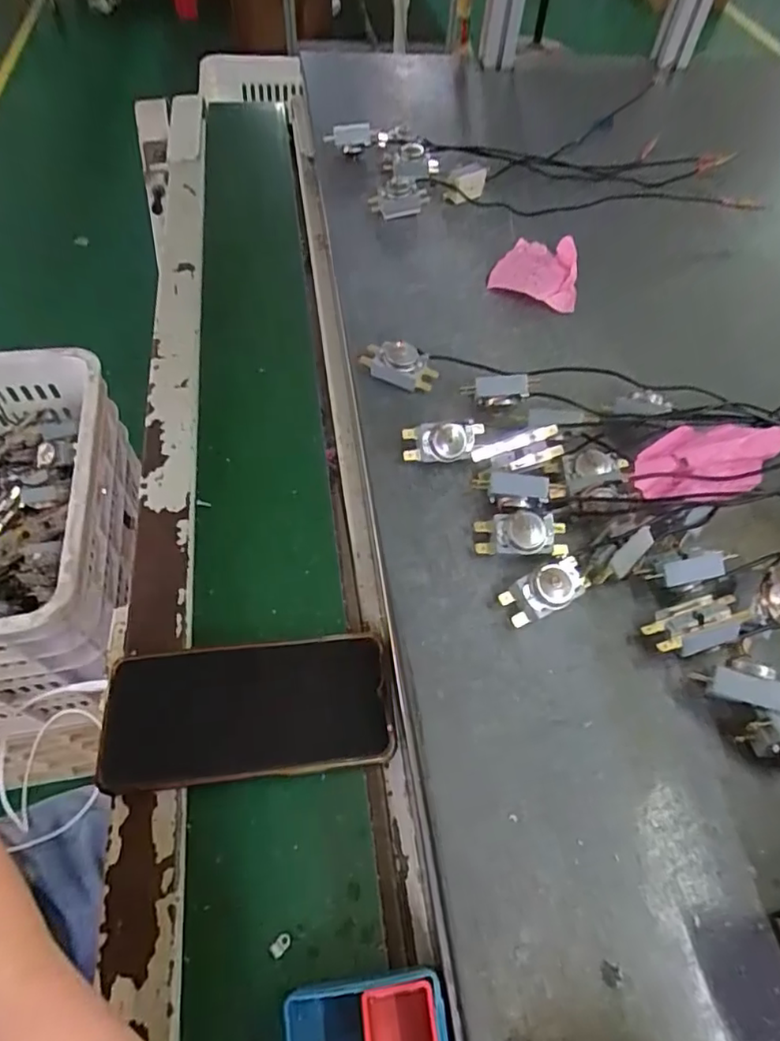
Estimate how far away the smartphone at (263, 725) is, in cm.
34.1
